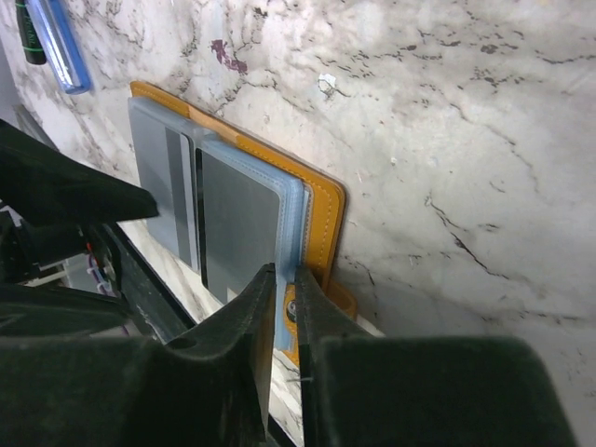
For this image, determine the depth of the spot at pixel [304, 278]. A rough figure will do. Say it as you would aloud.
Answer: Thirteen centimetres.
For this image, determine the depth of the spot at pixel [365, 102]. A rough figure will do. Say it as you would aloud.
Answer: Eleven centimetres.
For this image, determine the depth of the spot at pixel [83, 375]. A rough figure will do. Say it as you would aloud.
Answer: Three centimetres.
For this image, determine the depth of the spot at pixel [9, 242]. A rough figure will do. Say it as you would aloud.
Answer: Thirty-nine centimetres.
